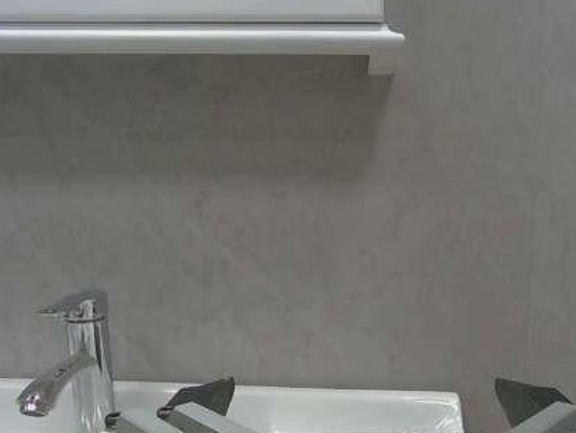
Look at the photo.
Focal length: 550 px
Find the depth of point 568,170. Depth: 60.0 centimeters.
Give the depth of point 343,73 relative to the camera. That's 62.6 centimeters.
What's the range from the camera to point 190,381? About 66.6 centimeters from the camera.
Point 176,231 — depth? About 65.8 centimeters.
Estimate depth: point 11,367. Estimated at 69.1 centimeters.
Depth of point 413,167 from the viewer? Looks like 62.2 centimeters.
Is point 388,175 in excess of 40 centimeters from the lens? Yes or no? yes
